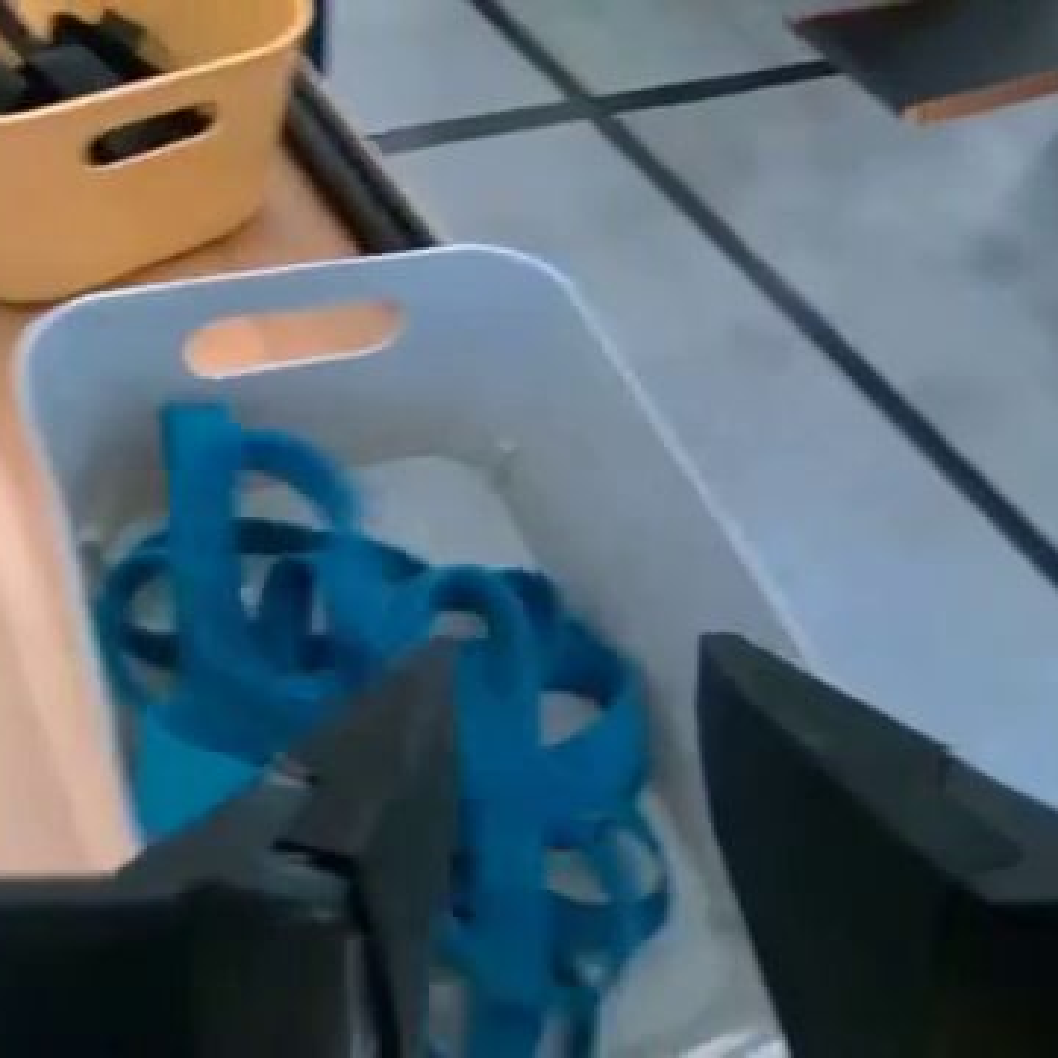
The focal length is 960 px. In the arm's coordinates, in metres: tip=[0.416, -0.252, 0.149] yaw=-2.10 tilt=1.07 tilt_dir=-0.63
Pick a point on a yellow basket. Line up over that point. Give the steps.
Yellow basket: at (42, 221)
Going straight down, the gripper lands at: (404, 1014)
Offset right in the picture ≈ -0.131 m
Offset up in the picture ≈ 0.206 m
Picture right, in the arm's axes = (cos(yaw), sin(yaw)) = (cos(-2.10), sin(-2.10)) = (-0.505, -0.863)
Picture up, in the arm's axes = (-sin(yaw), cos(yaw)) = (0.863, -0.505)
Move = offset right × picture right + offset up × picture up = -0.131 × (-0.505, -0.863) + 0.206 × (0.863, -0.505) = (0.244, 0.009) m
Target = tip + move = (0.416, -0.252) + (0.244, 0.009) = (0.660, -0.243) m
Length of the move = √(0.244² + 0.009²) = 0.244 m
Lined up before moving (within 0.02 m)? 0.244 ≥ 0.02, so no
